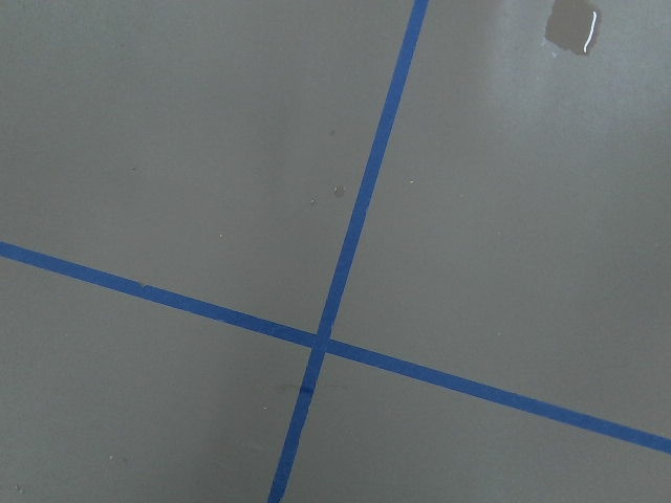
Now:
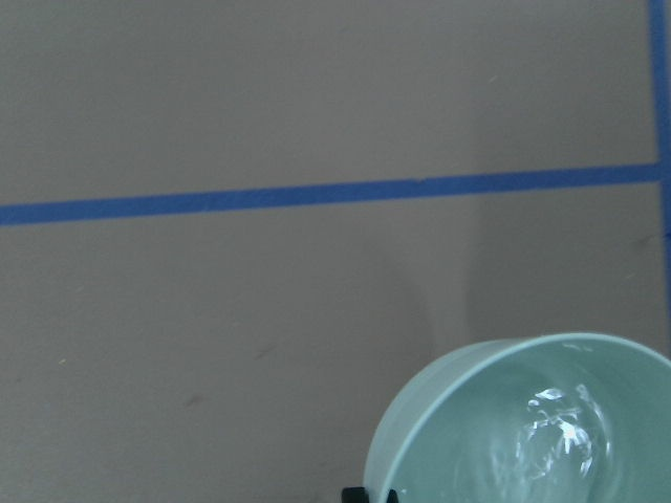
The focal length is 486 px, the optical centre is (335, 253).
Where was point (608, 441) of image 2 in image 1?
out of view
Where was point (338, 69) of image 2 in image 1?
[76, 207]
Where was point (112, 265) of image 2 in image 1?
out of view
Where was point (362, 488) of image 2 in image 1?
out of view
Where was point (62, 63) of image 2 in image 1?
out of view
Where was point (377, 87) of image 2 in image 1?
[97, 227]
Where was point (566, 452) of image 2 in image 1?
out of view
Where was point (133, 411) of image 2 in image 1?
out of view
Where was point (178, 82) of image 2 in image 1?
out of view
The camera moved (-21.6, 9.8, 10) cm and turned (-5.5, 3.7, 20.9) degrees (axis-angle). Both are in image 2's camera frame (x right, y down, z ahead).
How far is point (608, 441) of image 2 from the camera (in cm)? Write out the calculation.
In image 1: out of view, so can't triangulate
Depth ≈ 20.1 cm
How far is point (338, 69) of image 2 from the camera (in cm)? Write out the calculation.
In image 1: (76, 207)
Lens distortion: small
With the camera's turn undone = (76, 207) rotated by (5.5, -3.7, -20.9) degrees = (26, 264)
Shift in x = 26 − 338 = -312 px
Pixels from centre = 26 − 335 = -309 px
Depth = (focal length × move right − pixels from centre × move ahead) / shift = (486 × (-21.6) − (-309) × 10) / (-312) = (-10497.6 − (-3090)) / (-312) = -7407.6 / (-312) = 23.7 cm
